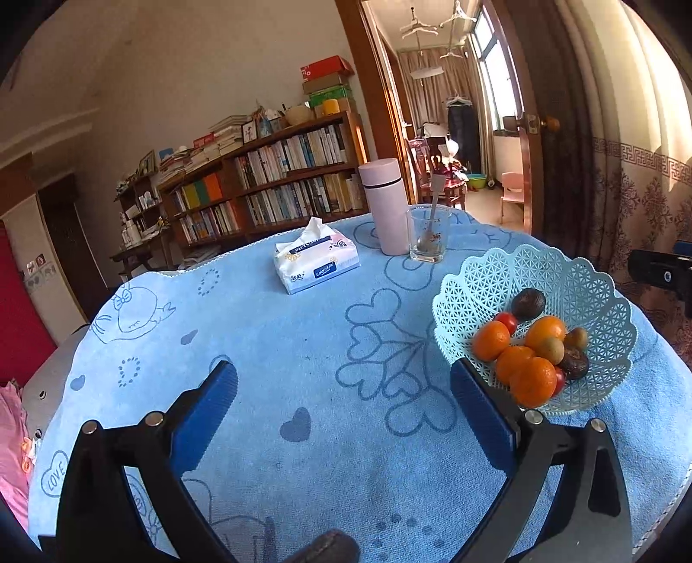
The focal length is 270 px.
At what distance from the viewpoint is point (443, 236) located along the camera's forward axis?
0.383m

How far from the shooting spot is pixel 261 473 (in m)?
0.177

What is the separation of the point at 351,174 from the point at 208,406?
52.60 inches

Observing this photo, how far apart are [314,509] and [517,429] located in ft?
0.553

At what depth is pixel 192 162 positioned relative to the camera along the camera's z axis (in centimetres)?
144.9

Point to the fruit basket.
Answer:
(601, 303)

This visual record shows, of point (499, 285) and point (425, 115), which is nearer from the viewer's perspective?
point (499, 285)

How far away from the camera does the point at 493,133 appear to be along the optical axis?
10.747 feet

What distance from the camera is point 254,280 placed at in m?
0.469

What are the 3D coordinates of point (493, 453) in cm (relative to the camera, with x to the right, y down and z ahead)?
(4.8, 5.4, 6.3)

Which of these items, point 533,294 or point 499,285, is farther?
point 499,285

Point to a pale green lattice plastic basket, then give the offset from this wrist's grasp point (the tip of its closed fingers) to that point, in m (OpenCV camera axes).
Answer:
(485, 277), offset (0.165, -0.044, 0.148)

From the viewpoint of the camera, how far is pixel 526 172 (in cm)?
120.4

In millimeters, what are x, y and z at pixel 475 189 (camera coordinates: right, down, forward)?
(2087, -1515, 3633)

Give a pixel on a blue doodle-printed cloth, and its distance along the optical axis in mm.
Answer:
[268,329], 342 mm

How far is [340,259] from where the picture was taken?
41.9 cm

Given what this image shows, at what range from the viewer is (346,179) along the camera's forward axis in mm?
1293

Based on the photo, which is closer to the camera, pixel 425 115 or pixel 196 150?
pixel 196 150

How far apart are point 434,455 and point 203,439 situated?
6.72 inches

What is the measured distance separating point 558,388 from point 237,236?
1.800 m
